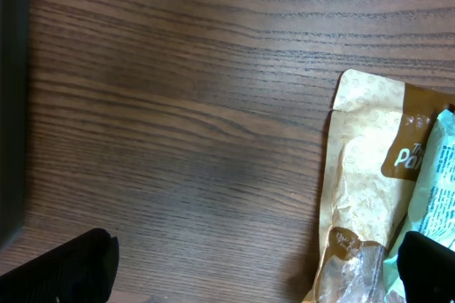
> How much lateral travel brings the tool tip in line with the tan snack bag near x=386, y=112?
right: 89 mm
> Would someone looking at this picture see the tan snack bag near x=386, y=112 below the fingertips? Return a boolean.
false
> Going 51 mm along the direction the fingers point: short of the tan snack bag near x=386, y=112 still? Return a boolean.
true
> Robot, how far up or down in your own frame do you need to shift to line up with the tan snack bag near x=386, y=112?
up: 9 mm
